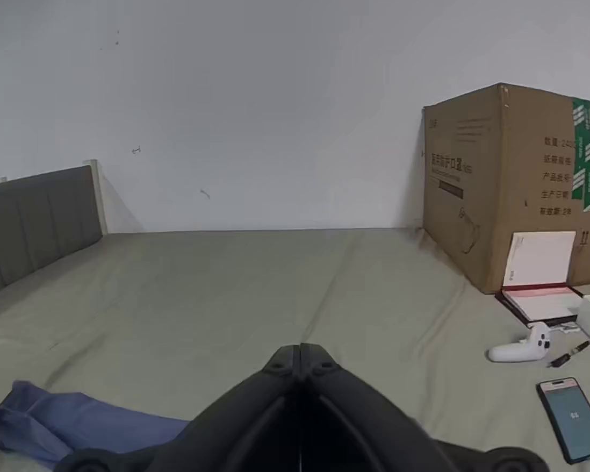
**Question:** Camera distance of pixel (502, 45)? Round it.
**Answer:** The depth is 94 cm.

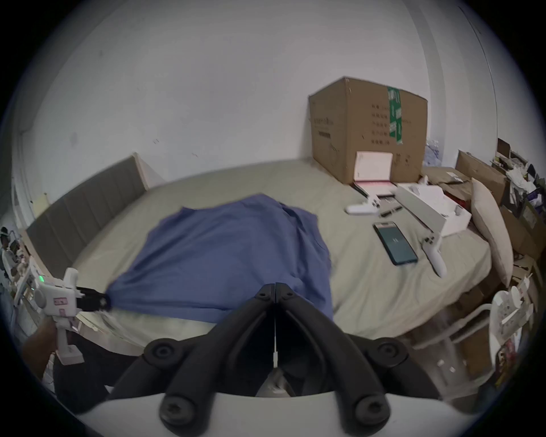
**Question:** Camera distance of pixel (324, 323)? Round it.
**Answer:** The depth is 6 cm.

